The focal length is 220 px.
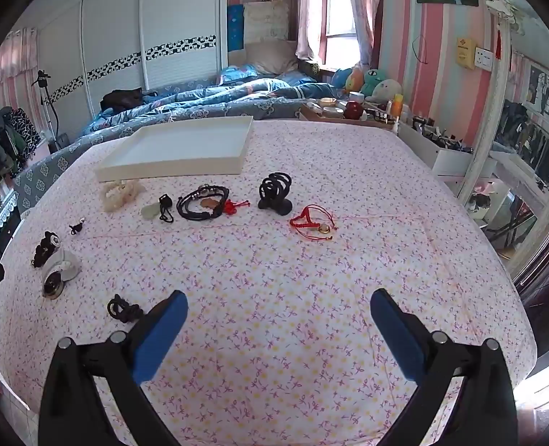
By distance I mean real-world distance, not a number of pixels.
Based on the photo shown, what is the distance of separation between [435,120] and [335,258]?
99.0 cm

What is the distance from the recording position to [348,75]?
1.25 m

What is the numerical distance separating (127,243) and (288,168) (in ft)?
0.95

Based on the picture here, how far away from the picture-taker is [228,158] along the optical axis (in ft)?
1.14

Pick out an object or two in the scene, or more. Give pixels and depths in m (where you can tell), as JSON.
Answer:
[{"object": "red cord bracelet", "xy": [313, 223]}, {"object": "dark bead bracelet", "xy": [124, 309]}, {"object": "white dresser", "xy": [454, 158], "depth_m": 0.553}]

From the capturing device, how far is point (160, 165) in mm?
350

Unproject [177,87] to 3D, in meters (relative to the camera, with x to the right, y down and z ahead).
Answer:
(-1.121, -1.571, 2.039)

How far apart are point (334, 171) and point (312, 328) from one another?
0.29 metres

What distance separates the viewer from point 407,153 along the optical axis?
0.46 metres

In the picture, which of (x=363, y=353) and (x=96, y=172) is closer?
(x=363, y=353)

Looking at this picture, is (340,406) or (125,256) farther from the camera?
(125,256)

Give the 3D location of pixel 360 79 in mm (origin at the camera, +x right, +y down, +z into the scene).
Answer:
(538, -909, 1108)

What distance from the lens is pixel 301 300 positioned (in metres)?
0.20

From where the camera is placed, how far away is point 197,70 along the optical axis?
2110mm

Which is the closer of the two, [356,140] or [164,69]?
[356,140]

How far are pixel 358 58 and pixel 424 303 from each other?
5.409ft

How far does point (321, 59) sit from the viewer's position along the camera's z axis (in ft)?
6.37

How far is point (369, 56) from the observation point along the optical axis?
1019 mm
